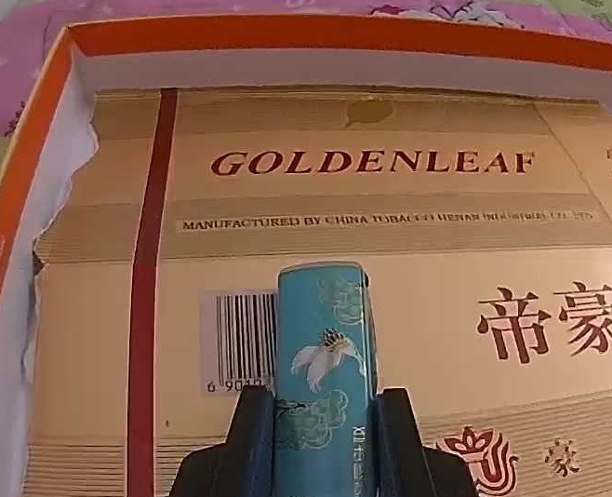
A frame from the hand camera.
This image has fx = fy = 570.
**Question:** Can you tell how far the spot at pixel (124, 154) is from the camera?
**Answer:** Approximately 188 mm.

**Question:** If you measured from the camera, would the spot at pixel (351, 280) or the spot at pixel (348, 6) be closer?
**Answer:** The spot at pixel (351, 280).

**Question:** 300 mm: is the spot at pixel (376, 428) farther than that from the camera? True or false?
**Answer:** False.

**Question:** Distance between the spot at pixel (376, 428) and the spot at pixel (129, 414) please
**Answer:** Approximately 58 mm.

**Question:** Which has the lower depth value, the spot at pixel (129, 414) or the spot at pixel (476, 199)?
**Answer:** The spot at pixel (129, 414).

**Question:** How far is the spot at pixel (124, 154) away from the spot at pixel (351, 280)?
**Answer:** Approximately 96 mm.

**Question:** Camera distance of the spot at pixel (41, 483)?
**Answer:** Approximately 116 mm.

